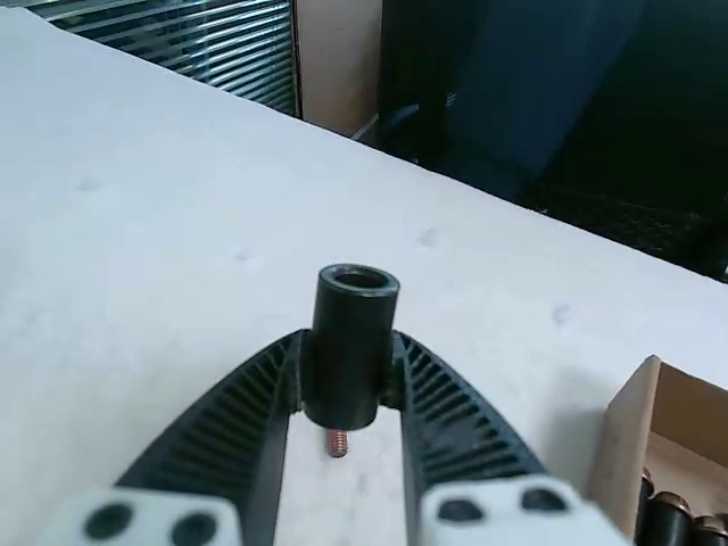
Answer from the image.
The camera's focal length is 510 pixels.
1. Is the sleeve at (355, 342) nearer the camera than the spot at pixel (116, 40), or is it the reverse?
the sleeve at (355, 342)
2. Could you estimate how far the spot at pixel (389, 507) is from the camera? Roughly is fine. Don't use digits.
twenty-five centimetres
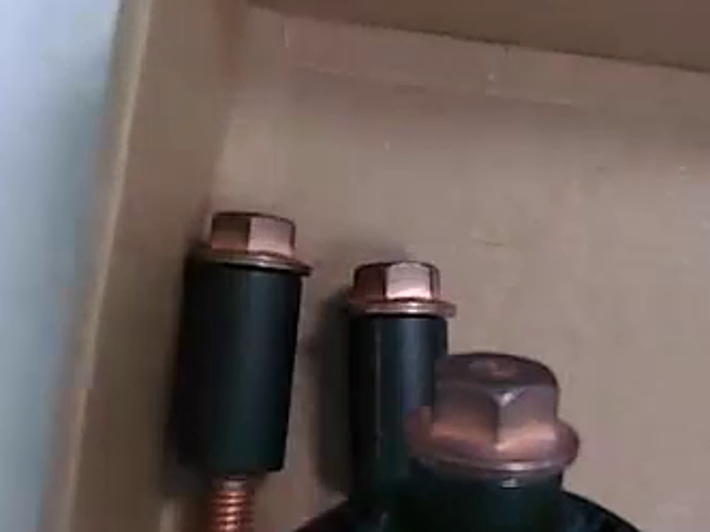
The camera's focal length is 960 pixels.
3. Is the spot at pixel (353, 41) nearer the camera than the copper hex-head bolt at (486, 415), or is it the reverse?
the copper hex-head bolt at (486, 415)
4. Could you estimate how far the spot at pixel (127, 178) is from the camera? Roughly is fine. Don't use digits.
fourteen centimetres
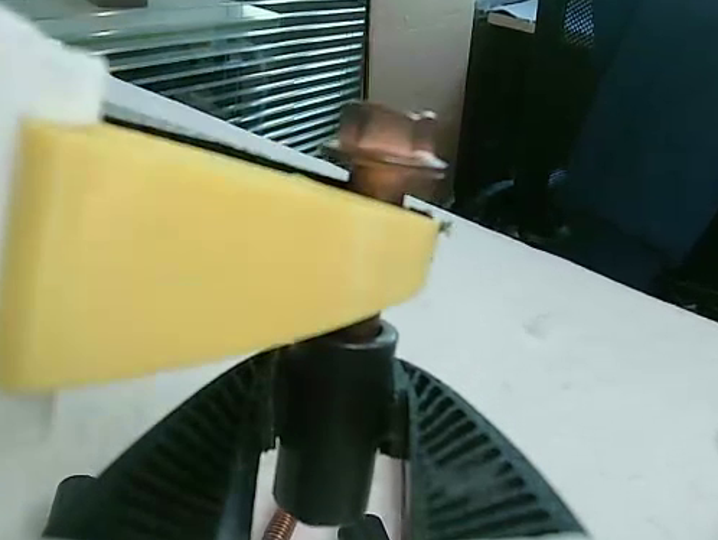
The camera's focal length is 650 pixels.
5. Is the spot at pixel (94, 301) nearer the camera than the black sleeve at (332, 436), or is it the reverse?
the spot at pixel (94, 301)
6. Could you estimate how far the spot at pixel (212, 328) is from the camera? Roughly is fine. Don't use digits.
seven centimetres
